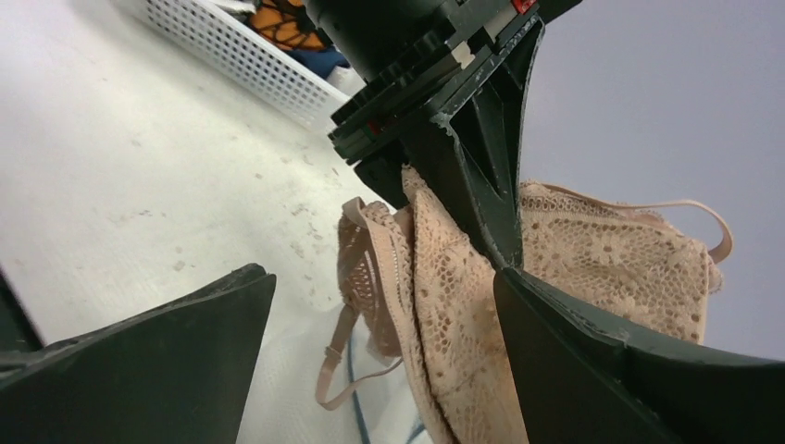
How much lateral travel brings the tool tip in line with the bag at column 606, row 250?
right by 9.6 cm
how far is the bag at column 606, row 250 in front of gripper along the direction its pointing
approx. 1.9 cm
